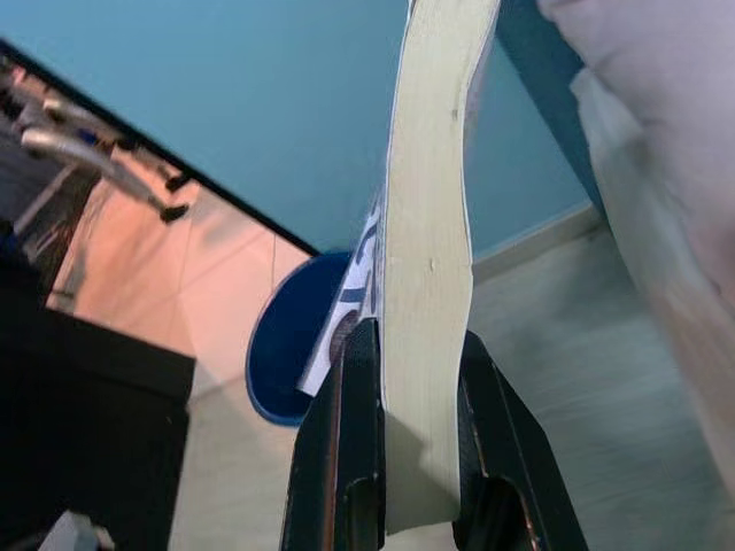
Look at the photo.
distance camera the page block at <426, 263>
In centimeters, please. No need to be exact.

Around 7 cm.

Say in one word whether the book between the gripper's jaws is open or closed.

Closed

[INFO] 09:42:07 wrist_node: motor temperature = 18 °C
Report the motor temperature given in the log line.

18 °C

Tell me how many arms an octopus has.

An octopus has eight arms.

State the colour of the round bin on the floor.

The bin is dark blue.

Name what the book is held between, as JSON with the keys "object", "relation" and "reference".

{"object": "book", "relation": "between", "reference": "gripper jaws"}

Depth reading at the spot at <53, 40>, in centimeters? No need to be exact.

About 56 cm.

